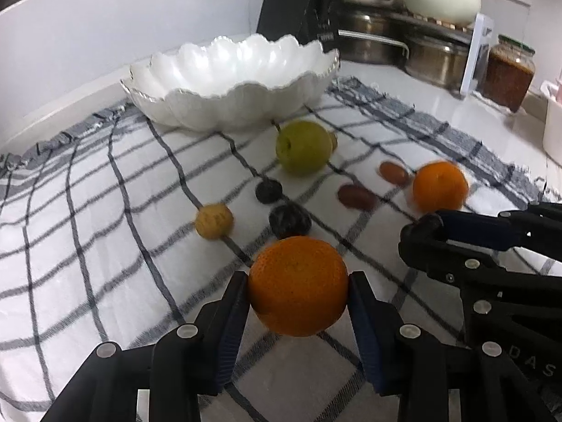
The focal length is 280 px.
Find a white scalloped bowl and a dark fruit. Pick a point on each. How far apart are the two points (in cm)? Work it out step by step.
White scalloped bowl: pixel (246, 89), depth ~ 23.1 cm
Dark fruit: pixel (289, 220), depth ~ 18.6 cm
Offset across the image ~ 11.9 cm
Depth offset = 23.1 - 18.6 = 4.5 cm
Total distance = sqrt(offset across the image**2 + depth offset**2) = sqrt(11.9**2 + 4.5**2) = 12.7 cm
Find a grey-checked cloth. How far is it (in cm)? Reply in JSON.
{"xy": [83, 249], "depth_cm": 18.1}
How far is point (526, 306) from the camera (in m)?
0.069
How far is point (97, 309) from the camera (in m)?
0.147
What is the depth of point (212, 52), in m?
0.412
